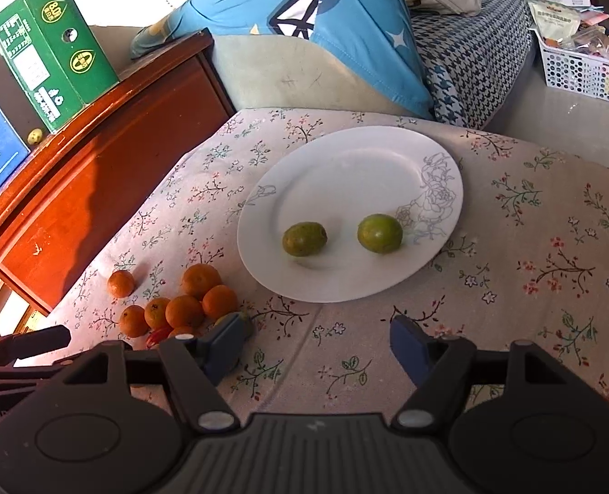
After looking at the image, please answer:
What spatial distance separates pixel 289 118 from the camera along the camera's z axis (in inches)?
17.04

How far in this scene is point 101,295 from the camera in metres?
0.360

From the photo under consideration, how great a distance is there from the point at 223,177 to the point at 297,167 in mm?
115

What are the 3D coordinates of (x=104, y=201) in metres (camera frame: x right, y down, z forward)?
(-0.285, -0.063, 0.422)

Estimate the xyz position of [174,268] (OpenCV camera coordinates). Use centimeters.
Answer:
(-13.8, 2.3, 34.1)

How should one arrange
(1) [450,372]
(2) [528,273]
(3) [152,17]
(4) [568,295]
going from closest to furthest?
(1) [450,372], (4) [568,295], (2) [528,273], (3) [152,17]

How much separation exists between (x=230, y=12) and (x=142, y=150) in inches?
9.17

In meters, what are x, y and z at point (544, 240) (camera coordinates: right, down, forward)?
(0.178, -0.004, 0.206)

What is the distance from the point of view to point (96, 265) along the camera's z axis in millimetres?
406

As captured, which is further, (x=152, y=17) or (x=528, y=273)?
(x=152, y=17)

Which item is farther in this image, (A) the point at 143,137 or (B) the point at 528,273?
(A) the point at 143,137

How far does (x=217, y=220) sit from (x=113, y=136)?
0.215 m

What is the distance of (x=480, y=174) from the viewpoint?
0.264 meters

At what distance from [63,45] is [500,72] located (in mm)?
795

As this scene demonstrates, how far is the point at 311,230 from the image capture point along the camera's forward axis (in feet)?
0.871

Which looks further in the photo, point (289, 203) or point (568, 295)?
point (289, 203)

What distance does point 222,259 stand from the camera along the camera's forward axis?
0.319 m

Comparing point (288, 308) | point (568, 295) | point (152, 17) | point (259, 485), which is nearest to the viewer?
point (259, 485)

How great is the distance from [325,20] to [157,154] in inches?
12.08

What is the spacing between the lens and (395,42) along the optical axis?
298 millimetres

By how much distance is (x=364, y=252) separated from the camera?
0.256m

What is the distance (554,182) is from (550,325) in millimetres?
132

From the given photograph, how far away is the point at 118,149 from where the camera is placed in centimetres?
41.4
